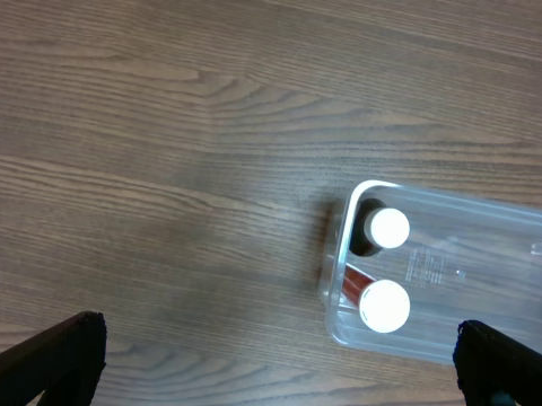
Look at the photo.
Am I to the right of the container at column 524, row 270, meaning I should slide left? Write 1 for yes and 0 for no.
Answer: 0
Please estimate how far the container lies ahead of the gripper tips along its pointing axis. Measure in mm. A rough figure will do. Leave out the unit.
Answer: 256
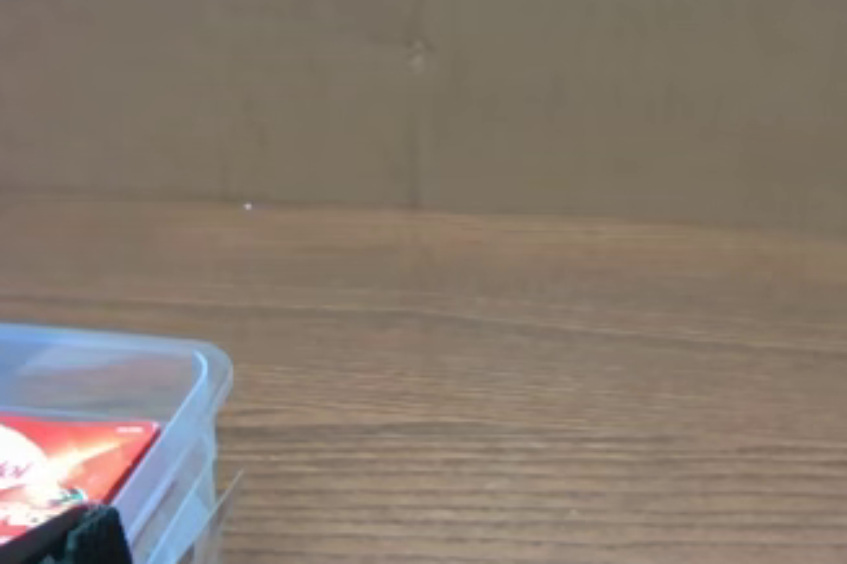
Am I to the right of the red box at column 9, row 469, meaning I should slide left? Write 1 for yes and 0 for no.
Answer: 1
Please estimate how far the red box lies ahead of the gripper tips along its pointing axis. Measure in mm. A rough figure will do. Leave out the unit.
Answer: 135
